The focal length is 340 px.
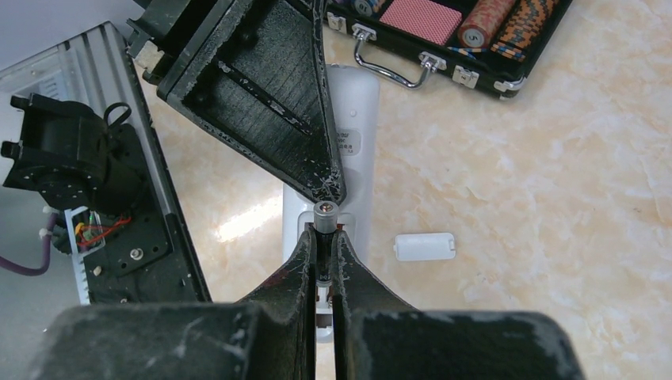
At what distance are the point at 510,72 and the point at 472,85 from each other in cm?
4.1

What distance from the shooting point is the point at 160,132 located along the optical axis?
1.498 ft

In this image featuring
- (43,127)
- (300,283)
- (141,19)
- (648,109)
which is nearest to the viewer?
(300,283)

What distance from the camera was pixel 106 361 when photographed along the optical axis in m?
0.031

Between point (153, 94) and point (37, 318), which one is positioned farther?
point (153, 94)

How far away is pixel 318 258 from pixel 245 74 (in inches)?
3.19

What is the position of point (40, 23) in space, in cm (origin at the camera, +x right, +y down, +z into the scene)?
(-43.6, -24.9, 49.9)

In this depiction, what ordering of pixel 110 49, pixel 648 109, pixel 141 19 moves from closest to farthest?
pixel 141 19
pixel 648 109
pixel 110 49

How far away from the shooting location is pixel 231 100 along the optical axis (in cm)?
14.0

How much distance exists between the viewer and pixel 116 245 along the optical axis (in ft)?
1.297

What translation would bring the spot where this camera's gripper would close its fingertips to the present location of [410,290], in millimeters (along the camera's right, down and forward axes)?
(80, 80, 199)

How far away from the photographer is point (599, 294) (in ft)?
1.064

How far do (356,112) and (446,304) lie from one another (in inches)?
10.07

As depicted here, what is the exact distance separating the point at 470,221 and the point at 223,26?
1.041 ft

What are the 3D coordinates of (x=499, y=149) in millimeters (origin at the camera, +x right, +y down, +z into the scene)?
(185, -49, 387)

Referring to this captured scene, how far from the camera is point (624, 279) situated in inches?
12.84

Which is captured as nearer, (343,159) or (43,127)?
(343,159)

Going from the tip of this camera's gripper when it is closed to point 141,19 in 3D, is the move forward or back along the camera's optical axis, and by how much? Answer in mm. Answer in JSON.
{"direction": "back", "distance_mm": 32}

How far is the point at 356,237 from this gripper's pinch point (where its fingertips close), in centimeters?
2.3

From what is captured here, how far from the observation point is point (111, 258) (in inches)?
15.36

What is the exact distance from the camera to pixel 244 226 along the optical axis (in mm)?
396

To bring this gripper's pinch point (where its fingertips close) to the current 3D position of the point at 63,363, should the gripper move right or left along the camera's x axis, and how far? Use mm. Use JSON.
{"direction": "left", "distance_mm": 21}

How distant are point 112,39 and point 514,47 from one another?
57.4 cm

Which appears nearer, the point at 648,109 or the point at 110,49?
the point at 648,109

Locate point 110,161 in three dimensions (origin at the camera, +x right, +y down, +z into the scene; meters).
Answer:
(-0.242, -0.033, 0.363)

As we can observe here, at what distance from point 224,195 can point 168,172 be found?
0.301 ft

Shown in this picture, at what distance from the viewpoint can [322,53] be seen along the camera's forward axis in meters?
0.136
